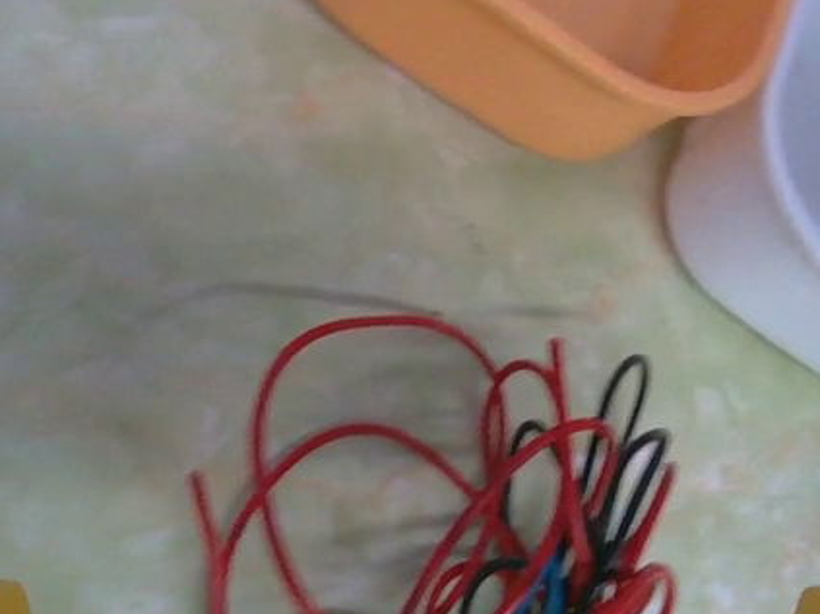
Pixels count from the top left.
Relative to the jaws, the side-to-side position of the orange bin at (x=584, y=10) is 66 mm right.
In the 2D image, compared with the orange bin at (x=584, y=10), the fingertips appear lower.
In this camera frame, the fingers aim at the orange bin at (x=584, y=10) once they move up.
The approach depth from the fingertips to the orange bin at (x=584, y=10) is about 255 mm.
